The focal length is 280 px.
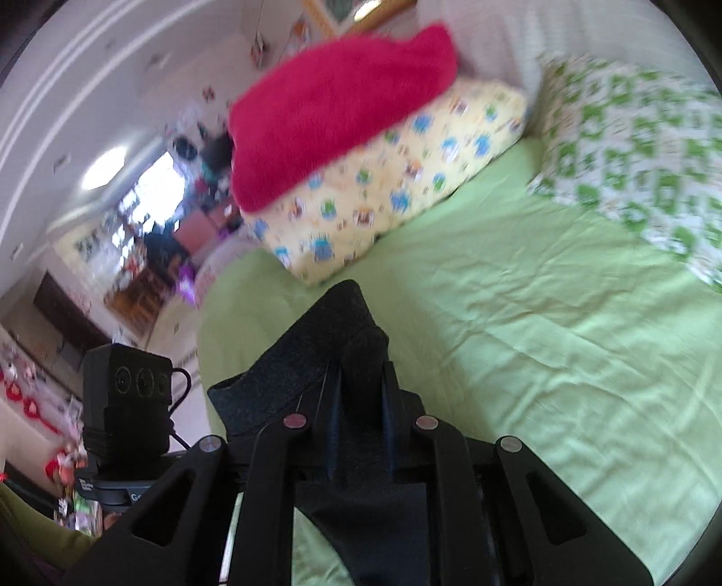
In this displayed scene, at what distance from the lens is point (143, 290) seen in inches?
132.49

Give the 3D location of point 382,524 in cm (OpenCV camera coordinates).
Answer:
(1.4, 13.4, 12.3)

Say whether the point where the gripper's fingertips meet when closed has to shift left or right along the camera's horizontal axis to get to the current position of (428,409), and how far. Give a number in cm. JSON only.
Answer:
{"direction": "right", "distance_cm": 6.1}

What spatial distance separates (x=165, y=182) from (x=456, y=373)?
3.72 metres

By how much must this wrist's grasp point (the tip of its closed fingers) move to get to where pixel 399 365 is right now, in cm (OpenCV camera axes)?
(4.0, 3.3, 14.5)

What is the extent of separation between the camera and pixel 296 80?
0.33 metres

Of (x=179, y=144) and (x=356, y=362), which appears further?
(x=179, y=144)

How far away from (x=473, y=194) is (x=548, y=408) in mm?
323

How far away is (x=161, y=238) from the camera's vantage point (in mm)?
3120

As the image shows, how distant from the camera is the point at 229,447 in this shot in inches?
2.59

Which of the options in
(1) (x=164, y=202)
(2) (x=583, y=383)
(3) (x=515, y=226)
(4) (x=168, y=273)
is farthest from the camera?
(4) (x=168, y=273)

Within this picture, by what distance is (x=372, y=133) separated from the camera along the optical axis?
359 mm

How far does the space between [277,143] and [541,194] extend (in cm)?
37.8

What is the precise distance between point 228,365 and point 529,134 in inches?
24.92

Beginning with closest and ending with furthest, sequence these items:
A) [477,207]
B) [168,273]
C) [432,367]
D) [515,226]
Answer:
1. [432,367]
2. [515,226]
3. [477,207]
4. [168,273]

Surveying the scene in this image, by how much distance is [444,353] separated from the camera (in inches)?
10.13

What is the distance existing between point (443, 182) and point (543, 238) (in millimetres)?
179

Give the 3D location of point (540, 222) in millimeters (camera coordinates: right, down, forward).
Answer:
(229, -94, 286)

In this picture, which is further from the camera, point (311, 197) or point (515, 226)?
point (311, 197)

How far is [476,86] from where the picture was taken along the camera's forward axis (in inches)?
13.22

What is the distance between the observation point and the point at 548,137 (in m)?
0.27

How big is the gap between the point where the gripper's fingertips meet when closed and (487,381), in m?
0.15

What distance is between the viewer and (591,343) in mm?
178

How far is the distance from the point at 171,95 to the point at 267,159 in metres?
2.81

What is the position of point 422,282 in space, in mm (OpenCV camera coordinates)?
(76, -18, 329)

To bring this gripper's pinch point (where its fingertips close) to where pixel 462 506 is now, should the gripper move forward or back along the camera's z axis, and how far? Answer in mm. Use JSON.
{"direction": "back", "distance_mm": 85}
